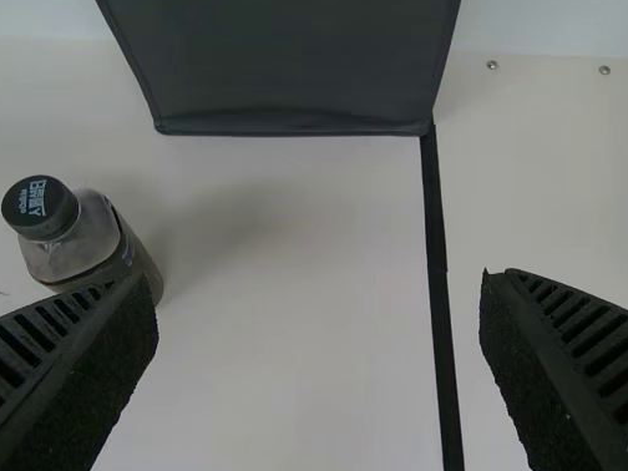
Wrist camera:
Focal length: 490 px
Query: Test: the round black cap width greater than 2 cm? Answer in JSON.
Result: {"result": true}
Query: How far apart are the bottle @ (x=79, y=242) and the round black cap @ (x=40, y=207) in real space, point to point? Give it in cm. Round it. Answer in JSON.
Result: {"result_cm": 4}
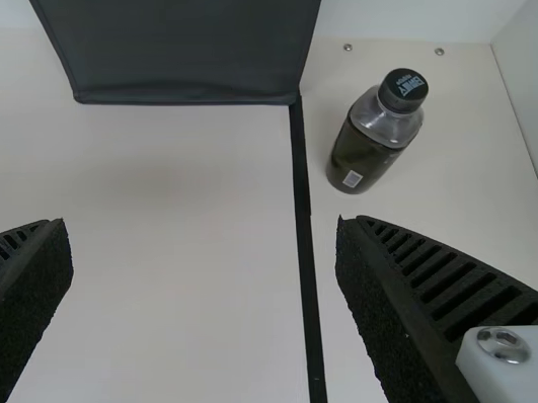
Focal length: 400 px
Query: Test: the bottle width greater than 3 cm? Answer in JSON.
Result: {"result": true}
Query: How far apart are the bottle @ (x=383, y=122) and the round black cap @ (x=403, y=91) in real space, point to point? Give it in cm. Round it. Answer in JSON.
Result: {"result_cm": 3}
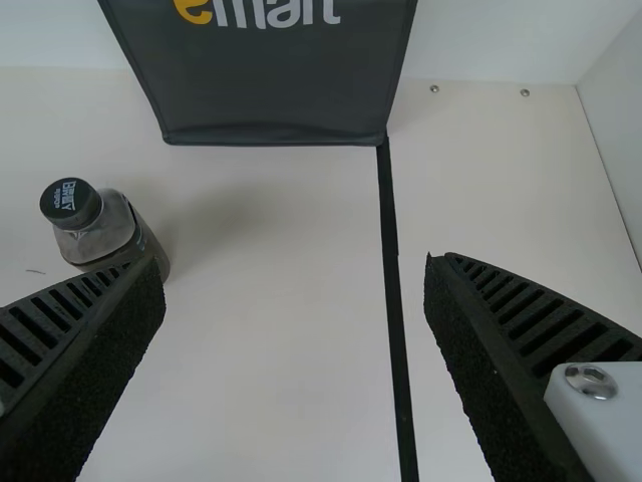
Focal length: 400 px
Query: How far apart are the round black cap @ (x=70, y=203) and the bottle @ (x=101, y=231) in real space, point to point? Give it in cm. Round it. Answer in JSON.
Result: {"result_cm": 3}
